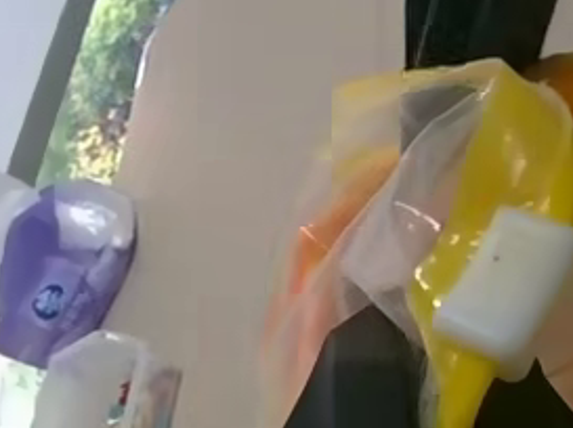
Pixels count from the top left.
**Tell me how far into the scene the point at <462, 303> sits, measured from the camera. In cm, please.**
6.8 centimetres

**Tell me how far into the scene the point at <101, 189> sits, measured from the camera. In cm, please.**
61.5 centimetres

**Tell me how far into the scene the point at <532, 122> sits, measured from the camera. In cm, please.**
7.7 centimetres

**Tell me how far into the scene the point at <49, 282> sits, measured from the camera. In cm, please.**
57.0 centimetres

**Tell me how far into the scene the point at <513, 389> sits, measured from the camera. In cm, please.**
6.9 centimetres

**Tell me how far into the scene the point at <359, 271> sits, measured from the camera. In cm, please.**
8.8 centimetres

